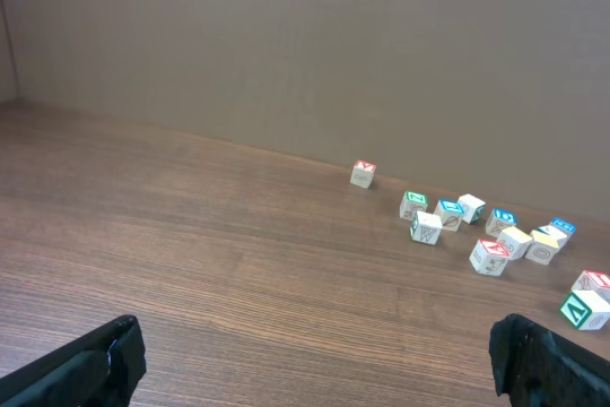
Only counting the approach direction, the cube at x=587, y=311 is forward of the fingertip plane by 21.6 cm.
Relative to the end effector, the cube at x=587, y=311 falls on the right.
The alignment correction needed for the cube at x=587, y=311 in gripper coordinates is 27.0 cm to the right and 19.0 cm down.
